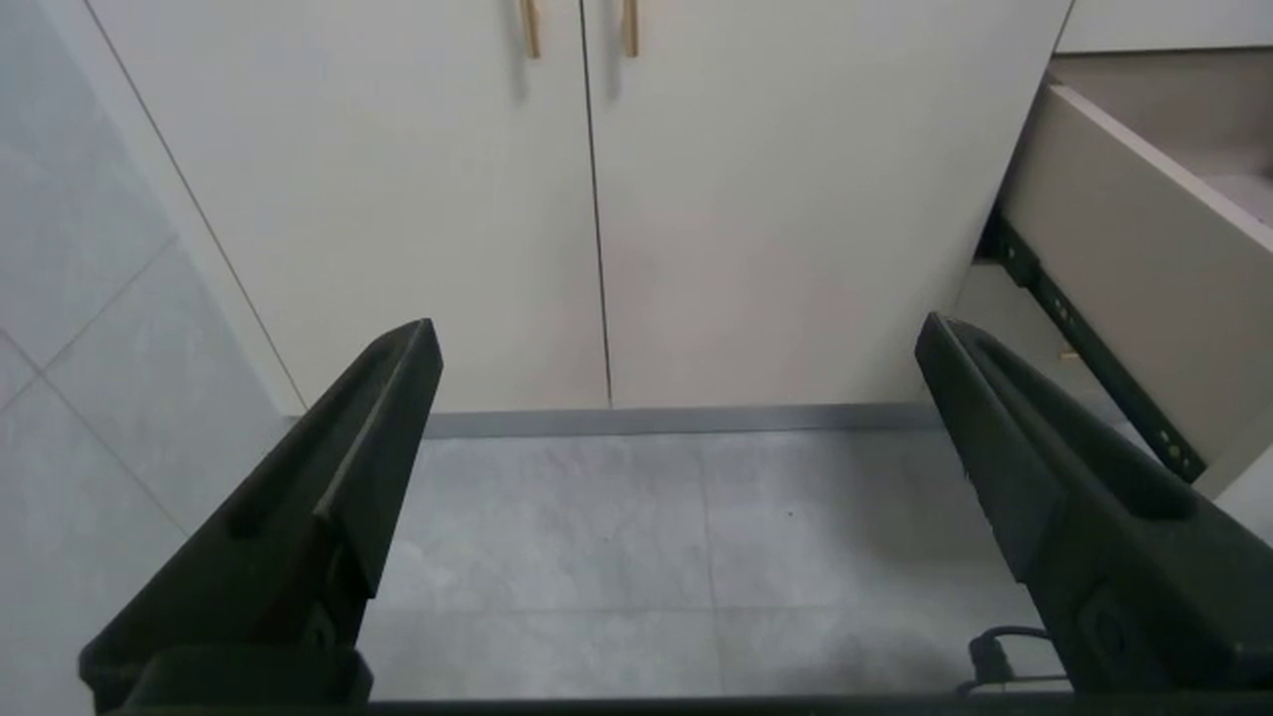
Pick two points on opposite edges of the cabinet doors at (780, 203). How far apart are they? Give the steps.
Real size ≈ 41.7 cm
Endpoints: (597, 203), (991, 203)
Apparent size = 991 - 597 = 394 px
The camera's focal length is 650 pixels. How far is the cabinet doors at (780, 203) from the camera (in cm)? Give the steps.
Distance = focal length × real size / apparent size = 650 × 41.7 / 394 = 68.8 cm
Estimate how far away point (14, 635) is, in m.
0.502
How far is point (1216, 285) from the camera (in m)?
0.441
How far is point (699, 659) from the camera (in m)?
0.765
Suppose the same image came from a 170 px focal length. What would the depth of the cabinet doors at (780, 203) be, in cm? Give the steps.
Distance = focal length × real size / apparent size = 170 × 41.7 / 394 = 18.0 cm
